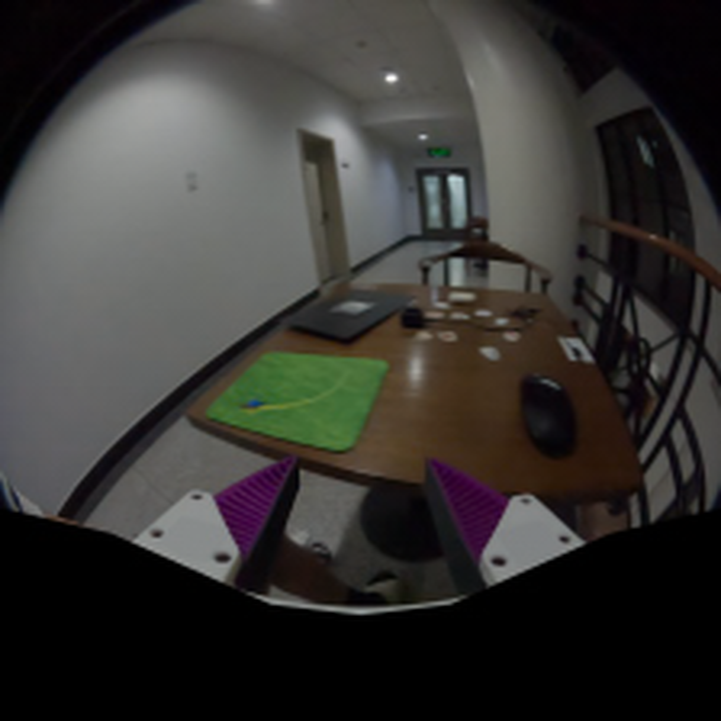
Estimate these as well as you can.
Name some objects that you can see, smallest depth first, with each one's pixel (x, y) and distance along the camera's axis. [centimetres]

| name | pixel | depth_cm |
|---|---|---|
| small white piece | [191, 532] | 6.5 |
| small white piece | [529, 535] | 6.5 |
| black computer mouse | [548, 413] | 27.2 |
| green mouse pad | [323, 403] | 40.8 |
| small black box | [413, 317] | 59.4 |
| black laptop | [346, 317] | 66.1 |
| wooden chair | [474, 249] | 131.6 |

